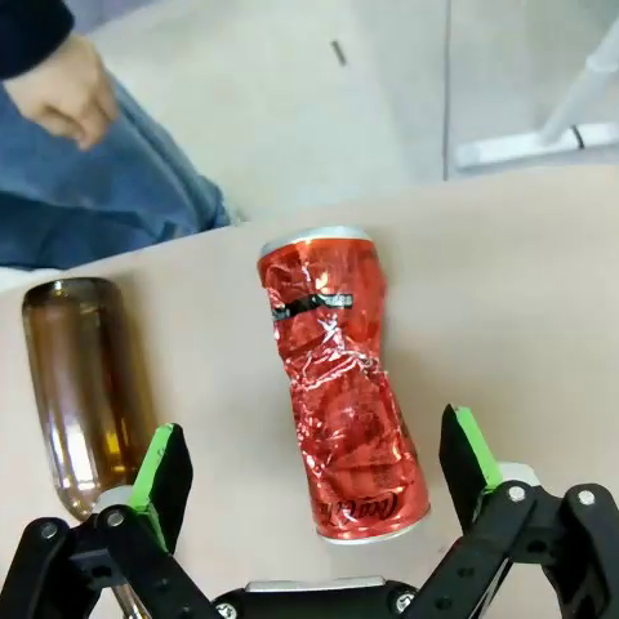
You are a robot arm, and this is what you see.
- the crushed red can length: 0.123 meters.
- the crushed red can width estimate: 0.037 meters.
